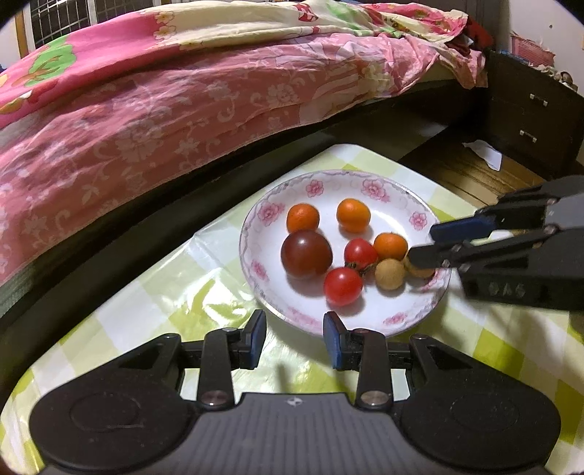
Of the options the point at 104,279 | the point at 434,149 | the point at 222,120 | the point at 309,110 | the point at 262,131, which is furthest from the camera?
the point at 434,149

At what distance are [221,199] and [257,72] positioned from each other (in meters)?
0.143

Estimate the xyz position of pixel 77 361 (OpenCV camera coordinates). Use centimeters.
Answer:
(-20.0, 10.0, 17.7)

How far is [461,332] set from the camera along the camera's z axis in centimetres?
19.4

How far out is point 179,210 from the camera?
24.6 centimetres

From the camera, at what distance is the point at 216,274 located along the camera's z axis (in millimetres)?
238

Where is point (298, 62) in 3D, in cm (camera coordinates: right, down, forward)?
(0.6, -22.5, 26.4)

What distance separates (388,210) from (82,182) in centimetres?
29.0

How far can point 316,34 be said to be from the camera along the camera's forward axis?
0.301 meters

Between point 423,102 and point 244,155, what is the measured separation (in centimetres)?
49.8

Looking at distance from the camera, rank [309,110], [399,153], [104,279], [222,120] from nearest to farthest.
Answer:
1. [104,279]
2. [222,120]
3. [309,110]
4. [399,153]

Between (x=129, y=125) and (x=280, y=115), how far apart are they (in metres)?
0.167

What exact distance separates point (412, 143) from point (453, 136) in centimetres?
71.3

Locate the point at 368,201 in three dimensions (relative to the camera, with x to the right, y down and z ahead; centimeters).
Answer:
(7.8, -5.4, 27.5)

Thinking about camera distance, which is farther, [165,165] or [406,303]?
[165,165]

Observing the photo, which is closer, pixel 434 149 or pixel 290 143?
pixel 290 143

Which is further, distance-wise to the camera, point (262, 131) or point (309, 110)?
point (309, 110)

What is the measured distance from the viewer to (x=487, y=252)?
0.121 metres

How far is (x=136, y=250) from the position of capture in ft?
0.750

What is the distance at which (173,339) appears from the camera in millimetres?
91

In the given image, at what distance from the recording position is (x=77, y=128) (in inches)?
6.16

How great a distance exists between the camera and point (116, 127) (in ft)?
0.578

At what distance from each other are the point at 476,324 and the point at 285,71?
12.75 inches
